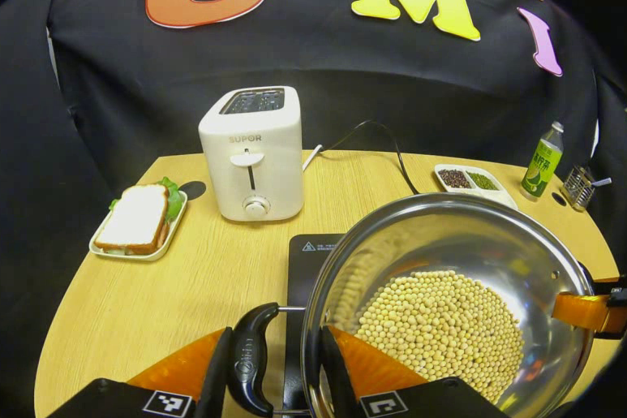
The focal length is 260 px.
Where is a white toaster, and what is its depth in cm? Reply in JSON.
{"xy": [251, 122], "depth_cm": 25.0}
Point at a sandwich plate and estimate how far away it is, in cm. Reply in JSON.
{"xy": [118, 254], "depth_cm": 29.3}
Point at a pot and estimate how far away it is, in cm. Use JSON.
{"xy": [432, 231], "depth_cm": 20.1}
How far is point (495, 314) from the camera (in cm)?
17.2
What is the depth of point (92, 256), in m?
0.302
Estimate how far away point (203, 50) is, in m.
0.397
